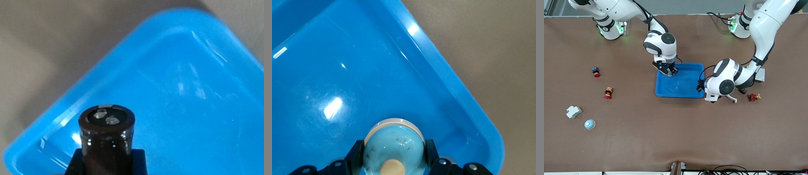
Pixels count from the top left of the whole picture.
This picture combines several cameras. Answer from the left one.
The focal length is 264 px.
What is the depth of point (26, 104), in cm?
25.9
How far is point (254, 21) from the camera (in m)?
0.177
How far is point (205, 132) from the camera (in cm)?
23.7
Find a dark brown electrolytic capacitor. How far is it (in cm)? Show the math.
Position in the image: (108, 163)
Edge pixels: (83, 164), (132, 164)
Apparent size = 132 - 83 = 49 px
True size: about 2.5 cm
Depth = focal length * true size / apparent size = 264 * 2.5 / 49 = 13.5 cm
